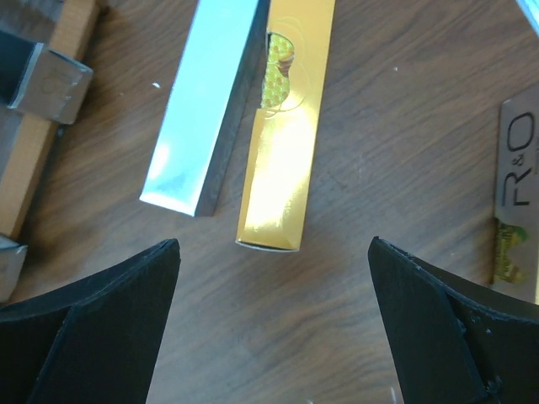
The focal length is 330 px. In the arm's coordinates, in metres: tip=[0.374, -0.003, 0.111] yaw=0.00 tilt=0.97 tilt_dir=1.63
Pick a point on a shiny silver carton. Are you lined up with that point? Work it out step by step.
Shiny silver carton: at (205, 109)
Spot straight below the gripper: (280, 244)
Offset right in the image: about -0.047 m
Offset up in the image: about 0.084 m
Image right, in the arm's axes = (cos(yaw), sin(yaw)) = (cos(0.00), sin(0.00)) = (1.000, 0.000)
Image up, in the arm's axes = (-sin(yaw), cos(yaw)) = (0.000, 1.000)
Move = offset right * image right + offset up * image up = -0.047 * (1.000, 0.000) + 0.084 * (0.000, 1.000) = (-0.047, 0.084) m
Goal = tip + move = (0.374, -0.003) + (-0.047, 0.084) = (0.327, 0.081) m
Length of the move = sqrt((-0.047)^2 + 0.084^2) = 0.096 m
Lined up (within 0.02 m)? 0.096 >= 0.02, so no
